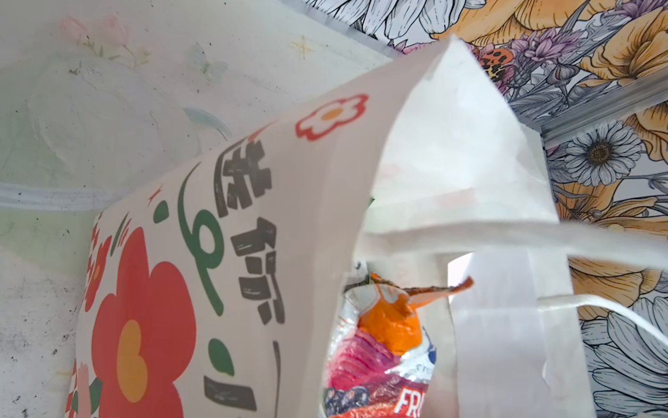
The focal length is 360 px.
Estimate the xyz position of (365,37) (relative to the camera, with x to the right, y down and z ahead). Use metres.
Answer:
(0.042, -0.245, 0.594)

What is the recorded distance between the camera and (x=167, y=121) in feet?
1.13

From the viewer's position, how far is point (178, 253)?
11.5 centimetres

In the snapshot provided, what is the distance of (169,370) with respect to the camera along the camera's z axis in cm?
10.6

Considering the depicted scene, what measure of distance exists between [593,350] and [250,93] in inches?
31.14

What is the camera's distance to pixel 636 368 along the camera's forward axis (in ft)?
2.35

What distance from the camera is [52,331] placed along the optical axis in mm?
238

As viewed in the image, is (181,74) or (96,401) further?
(181,74)

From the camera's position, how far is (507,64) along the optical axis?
2.329 feet

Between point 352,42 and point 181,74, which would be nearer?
point 181,74

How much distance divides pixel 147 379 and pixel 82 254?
20.8cm

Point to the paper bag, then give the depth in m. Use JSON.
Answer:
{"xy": [165, 292], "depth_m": 0.117}

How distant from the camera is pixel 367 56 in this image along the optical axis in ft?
1.86

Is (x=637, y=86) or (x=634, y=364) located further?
(x=637, y=86)

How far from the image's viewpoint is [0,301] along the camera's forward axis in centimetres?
22.4

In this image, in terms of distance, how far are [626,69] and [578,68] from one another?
0.273 ft

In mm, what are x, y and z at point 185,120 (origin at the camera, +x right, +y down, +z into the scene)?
(-154, -84, 357)
